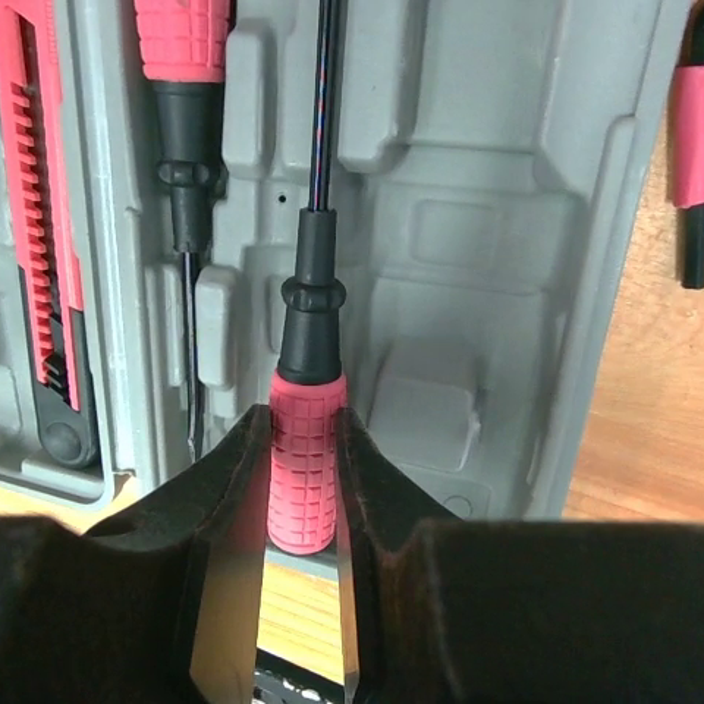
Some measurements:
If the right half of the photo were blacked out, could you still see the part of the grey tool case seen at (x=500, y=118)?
no
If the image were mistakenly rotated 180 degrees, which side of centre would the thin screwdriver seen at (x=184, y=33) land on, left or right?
right
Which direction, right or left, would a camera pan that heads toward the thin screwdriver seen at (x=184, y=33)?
left
